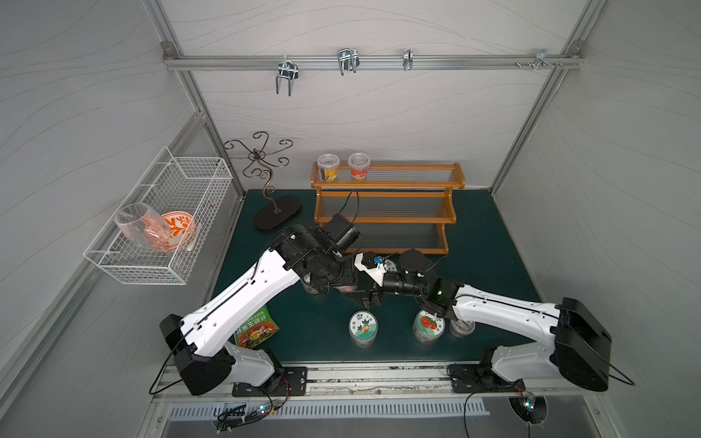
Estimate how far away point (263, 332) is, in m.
0.806
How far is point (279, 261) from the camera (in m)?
0.441
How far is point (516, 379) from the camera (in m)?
0.605
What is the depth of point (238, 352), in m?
0.530
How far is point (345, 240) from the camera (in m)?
0.530
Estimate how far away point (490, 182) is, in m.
1.245
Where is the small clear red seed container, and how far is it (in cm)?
(359, 162), 83.5 cm
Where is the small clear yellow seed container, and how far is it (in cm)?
(328, 164), 82.4 cm
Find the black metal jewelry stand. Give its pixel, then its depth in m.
(267, 218), 1.130 m
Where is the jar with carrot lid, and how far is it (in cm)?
(363, 324), 77.4 cm
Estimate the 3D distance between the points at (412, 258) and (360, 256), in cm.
11.7
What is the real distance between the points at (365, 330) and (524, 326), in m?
0.420
